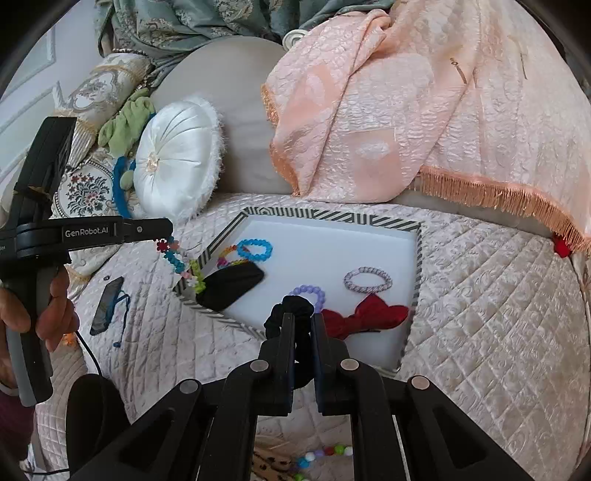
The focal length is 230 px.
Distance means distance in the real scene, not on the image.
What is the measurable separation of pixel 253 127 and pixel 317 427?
60.0cm

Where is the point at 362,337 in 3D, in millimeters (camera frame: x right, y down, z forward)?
(73, 84, 239)

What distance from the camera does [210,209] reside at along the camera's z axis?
1.886ft

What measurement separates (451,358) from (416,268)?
0.123 meters

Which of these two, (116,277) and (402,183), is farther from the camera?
(116,277)

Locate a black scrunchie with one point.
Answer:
(295, 307)

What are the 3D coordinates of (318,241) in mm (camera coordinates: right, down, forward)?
(34, -36, 374)

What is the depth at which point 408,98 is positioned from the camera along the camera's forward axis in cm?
27.6

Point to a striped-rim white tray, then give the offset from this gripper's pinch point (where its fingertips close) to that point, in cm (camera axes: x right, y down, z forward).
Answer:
(417, 266), offset (15.5, -3.1, 13.9)

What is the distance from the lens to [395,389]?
6.3 centimetres

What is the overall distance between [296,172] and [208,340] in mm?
385

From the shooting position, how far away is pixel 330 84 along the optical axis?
0.330 m

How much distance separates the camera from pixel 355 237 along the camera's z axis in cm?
36.0

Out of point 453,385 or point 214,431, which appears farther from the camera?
point 453,385

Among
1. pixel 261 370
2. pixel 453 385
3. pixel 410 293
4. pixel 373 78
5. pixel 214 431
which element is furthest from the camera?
pixel 373 78

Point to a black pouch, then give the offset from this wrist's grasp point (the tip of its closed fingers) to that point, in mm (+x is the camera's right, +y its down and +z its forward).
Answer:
(231,285), offset (-94, -5, 181)

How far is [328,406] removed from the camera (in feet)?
0.198

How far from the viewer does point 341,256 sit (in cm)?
33.8

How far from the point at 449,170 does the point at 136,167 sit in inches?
33.39

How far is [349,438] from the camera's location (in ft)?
0.544

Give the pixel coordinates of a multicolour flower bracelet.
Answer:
(181, 262)
